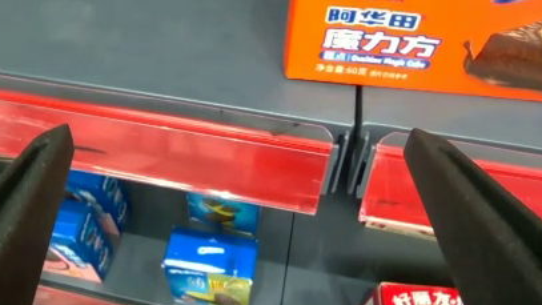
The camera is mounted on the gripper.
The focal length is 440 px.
depth gap the spot at pixel x=405, y=276 vs the spot at pixel x=489, y=147: 40.0 centimeters
the spot at pixel x=509, y=117 or the spot at pixel x=329, y=281 in front: The spot at pixel x=509, y=117
depth at the spot at pixel x=404, y=187: 21.9 centimeters
